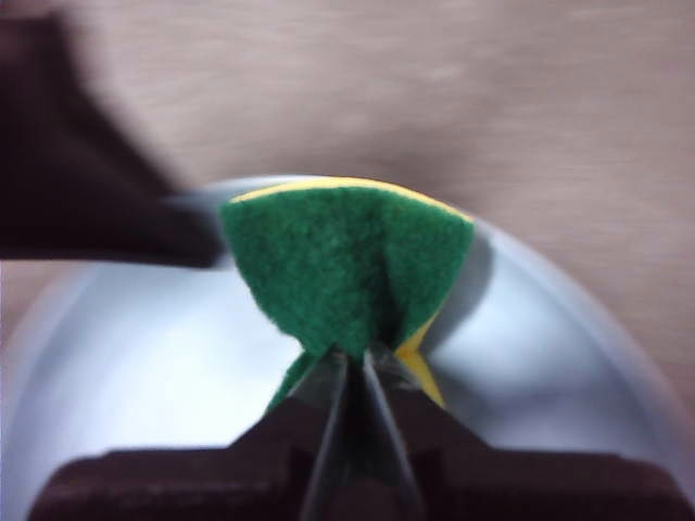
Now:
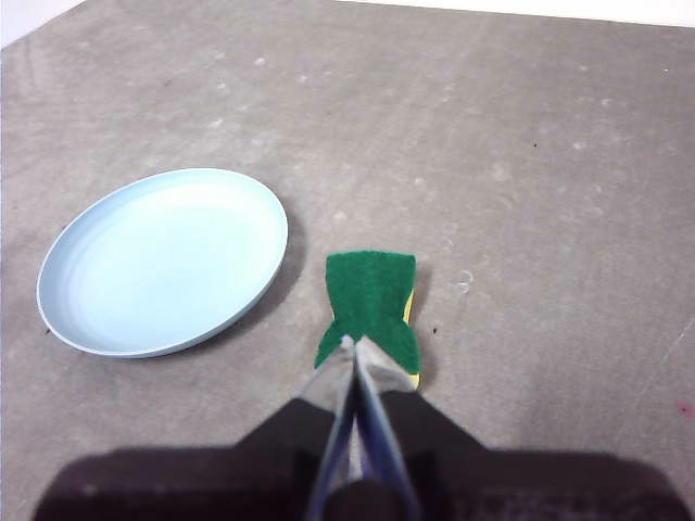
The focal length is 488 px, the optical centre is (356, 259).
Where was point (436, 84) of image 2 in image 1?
out of view
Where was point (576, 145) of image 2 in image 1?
out of view
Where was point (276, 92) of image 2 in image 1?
[554, 27]
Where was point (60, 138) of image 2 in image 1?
[248, 48]
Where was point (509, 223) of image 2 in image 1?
out of view
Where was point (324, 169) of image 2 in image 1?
[622, 200]
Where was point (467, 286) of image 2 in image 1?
out of view
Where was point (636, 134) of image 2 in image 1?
out of view
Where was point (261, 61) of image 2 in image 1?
out of view
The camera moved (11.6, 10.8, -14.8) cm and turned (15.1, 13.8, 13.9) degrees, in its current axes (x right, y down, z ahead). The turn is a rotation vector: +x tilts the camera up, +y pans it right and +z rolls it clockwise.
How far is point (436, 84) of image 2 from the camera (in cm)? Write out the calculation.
Same point in image 1: out of view, so can't triangulate
Estimated depth ≈ 57.0 cm
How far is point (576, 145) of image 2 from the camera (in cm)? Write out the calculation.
Same point in image 1: out of view, so can't triangulate
Estimated depth ≈ 47.5 cm
